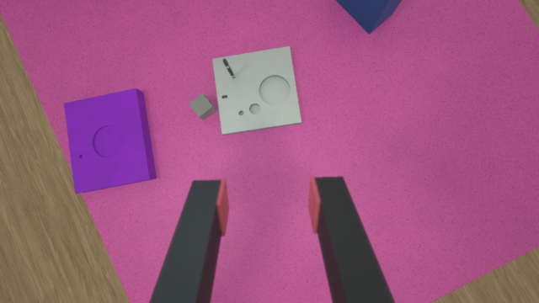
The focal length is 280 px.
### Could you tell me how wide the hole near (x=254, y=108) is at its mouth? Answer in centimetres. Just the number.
1.8

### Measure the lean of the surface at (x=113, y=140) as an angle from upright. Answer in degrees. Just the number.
90

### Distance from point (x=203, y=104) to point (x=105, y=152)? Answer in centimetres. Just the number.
18.2

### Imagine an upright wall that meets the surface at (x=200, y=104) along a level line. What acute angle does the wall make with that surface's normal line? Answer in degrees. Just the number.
0

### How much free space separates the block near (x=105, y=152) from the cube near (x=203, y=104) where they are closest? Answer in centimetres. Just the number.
8.4

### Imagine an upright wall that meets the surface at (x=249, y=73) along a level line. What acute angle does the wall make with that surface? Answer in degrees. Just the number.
90

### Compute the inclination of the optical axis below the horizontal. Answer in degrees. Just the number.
84

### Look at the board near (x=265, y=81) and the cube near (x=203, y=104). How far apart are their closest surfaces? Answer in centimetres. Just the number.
0.6

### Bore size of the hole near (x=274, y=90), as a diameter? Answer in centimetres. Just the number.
5.2

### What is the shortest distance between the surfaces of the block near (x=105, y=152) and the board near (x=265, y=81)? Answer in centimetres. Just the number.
12.5

